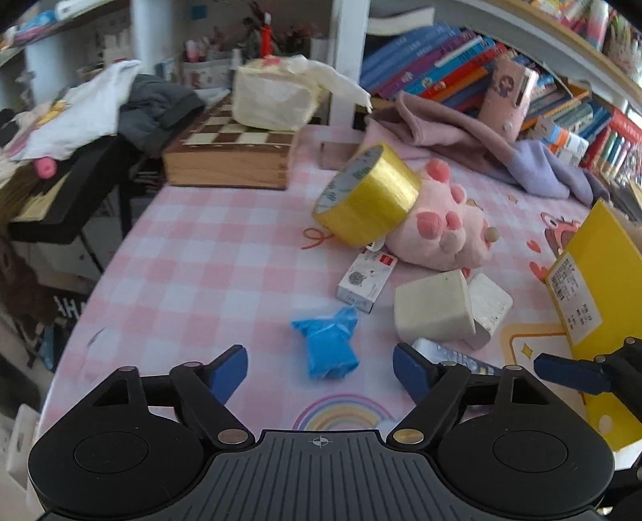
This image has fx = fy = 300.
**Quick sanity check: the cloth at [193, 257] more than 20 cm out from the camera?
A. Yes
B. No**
A

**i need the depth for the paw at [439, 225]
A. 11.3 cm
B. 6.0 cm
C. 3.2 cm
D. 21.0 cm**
D

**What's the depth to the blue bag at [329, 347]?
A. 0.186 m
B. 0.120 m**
A

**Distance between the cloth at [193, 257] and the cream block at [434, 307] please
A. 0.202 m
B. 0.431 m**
A

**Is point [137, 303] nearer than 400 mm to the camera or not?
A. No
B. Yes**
B

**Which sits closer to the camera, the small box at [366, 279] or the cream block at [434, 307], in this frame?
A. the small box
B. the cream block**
B

